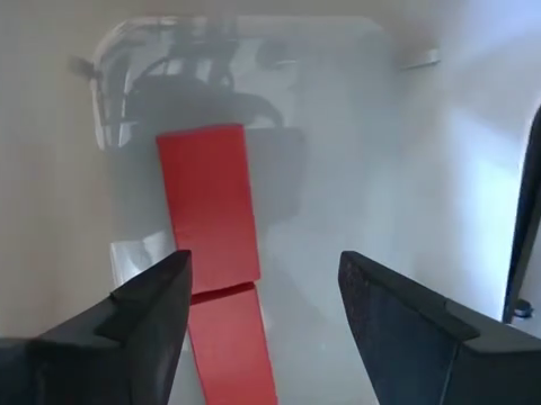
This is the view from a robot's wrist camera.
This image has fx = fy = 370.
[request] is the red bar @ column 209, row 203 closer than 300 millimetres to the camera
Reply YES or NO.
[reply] YES
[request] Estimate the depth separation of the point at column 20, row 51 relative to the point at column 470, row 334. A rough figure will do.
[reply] ~59 millimetres
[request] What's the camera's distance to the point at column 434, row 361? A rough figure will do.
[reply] ~67 millimetres
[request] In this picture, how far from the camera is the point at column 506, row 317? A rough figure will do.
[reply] ~212 millimetres
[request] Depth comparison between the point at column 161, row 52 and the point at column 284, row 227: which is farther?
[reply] the point at column 284, row 227
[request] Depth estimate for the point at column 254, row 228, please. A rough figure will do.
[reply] ~139 millimetres
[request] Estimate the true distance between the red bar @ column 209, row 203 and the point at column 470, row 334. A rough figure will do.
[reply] ~91 millimetres
